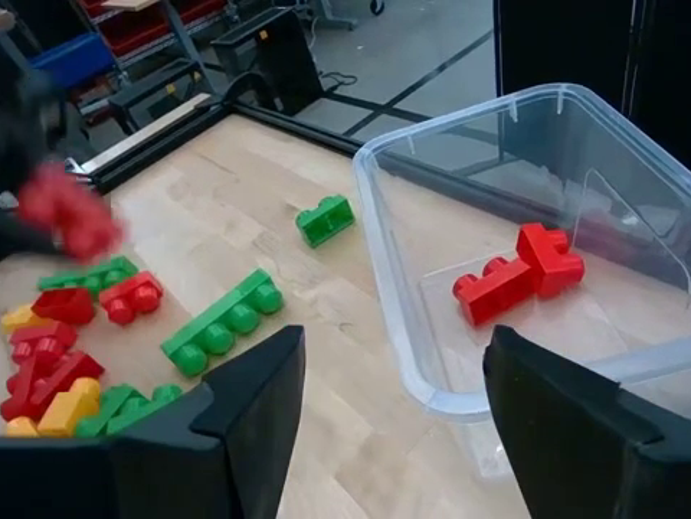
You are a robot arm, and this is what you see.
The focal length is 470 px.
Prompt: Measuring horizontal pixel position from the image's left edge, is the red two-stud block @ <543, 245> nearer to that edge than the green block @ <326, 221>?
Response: no

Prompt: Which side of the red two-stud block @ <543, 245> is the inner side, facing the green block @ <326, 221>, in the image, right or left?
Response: left

